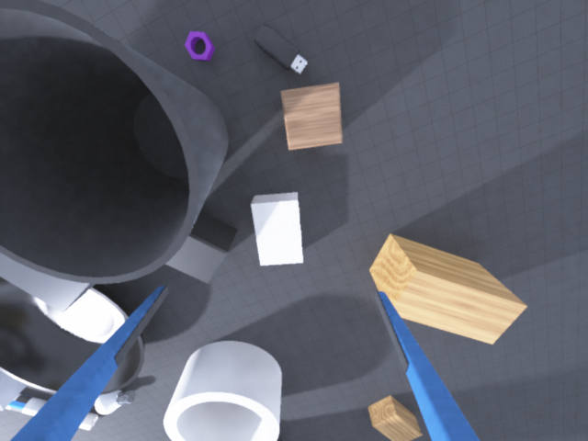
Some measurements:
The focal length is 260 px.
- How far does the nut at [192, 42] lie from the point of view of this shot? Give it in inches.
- The depth is 5.8 inches.
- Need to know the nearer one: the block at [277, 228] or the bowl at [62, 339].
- That's the block.
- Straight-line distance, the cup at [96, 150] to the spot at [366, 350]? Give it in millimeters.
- Around 261 millimeters, point to point.
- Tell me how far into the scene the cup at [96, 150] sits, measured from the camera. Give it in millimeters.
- The camera is 141 millimeters from the cup at [96, 150].
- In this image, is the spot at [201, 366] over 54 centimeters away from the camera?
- No.
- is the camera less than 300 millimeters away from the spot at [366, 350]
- Yes.
